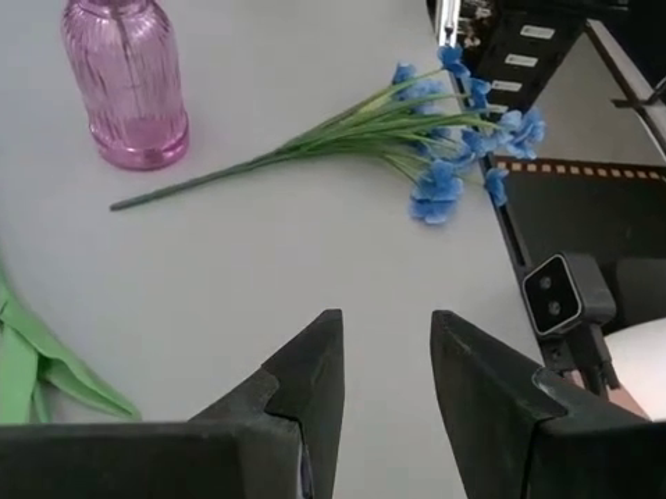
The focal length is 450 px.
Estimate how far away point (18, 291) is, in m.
0.256
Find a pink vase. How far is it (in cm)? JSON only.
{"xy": [127, 84], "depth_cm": 26.4}
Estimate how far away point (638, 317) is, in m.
0.617
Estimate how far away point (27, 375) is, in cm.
21.6
